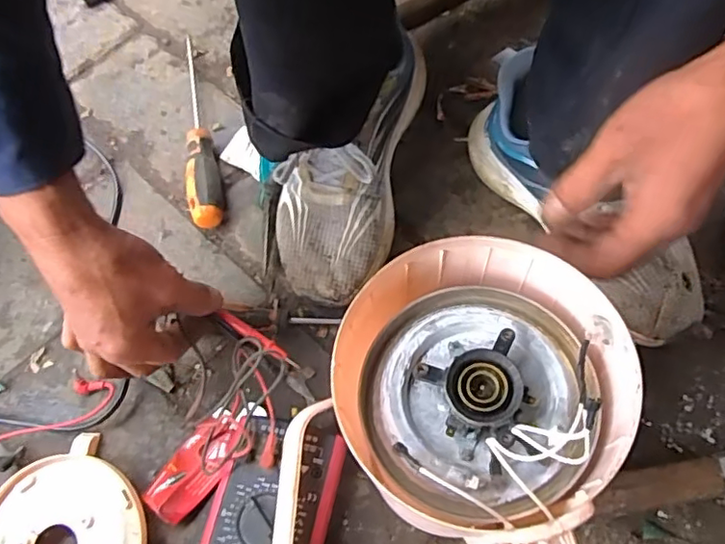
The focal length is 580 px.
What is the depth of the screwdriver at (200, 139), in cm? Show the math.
Edge pixels: (189, 38), (208, 231)
Real size across the line of sight: about 19.5 cm
Size in pixels = sqrt((208 - 189)^2 + (231 - 38)^2) = 194 px
Depth = focal length * real size / size in pixels = 580 * 19.5 / 194 = 58.3 cm
